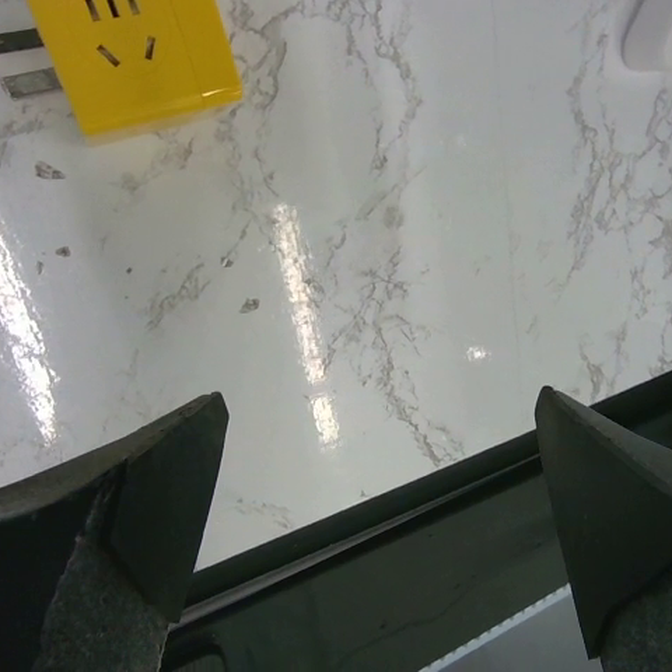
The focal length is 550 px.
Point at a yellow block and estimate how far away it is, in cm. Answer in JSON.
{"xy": [135, 62], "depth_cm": 18.4}
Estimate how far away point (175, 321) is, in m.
0.266
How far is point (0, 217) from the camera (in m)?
0.225
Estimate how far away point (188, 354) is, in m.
0.273
